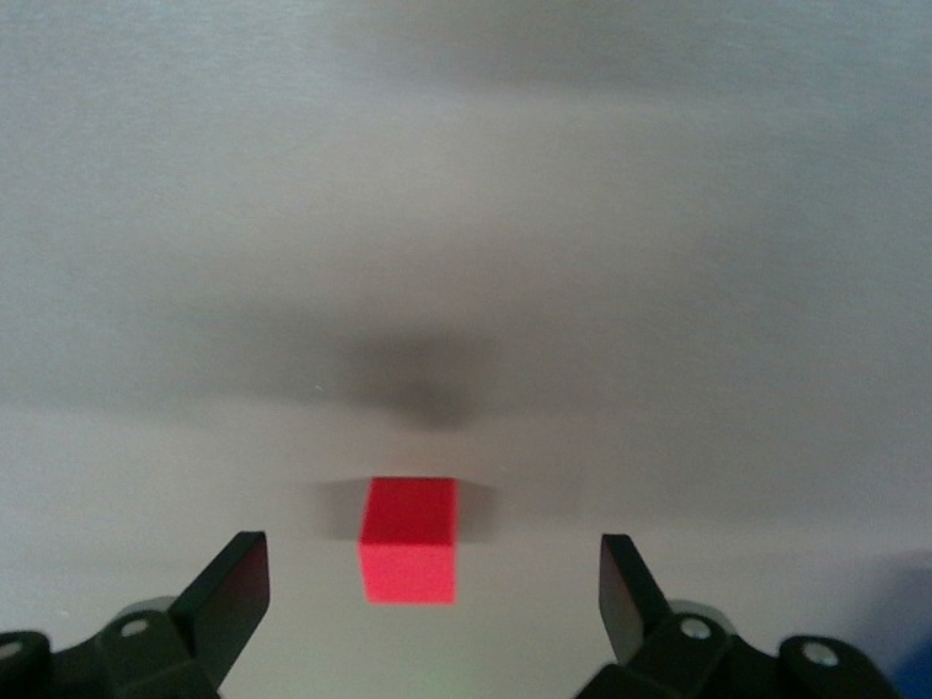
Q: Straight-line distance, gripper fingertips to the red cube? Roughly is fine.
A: 36 mm
